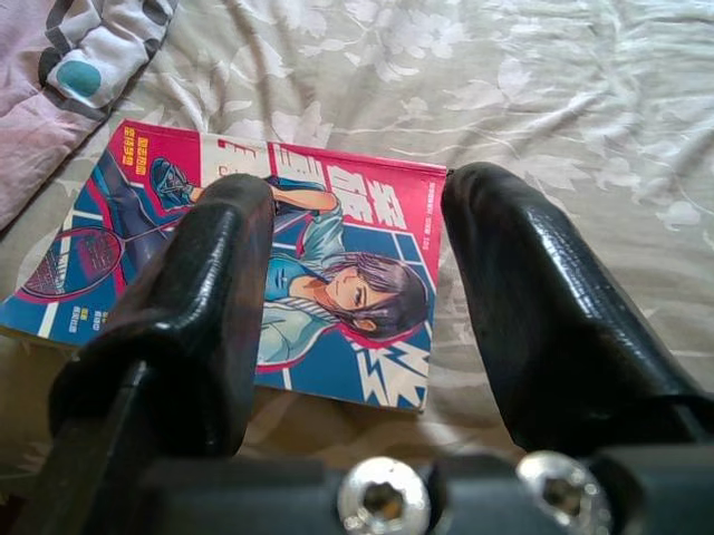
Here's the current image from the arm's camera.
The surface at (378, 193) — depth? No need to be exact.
Somewhere near 27 cm.
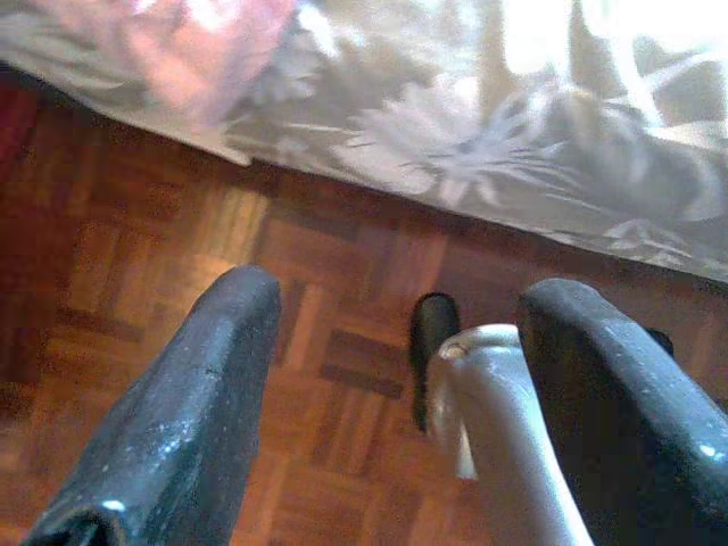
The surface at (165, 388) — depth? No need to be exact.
Somewhere near 6 cm.
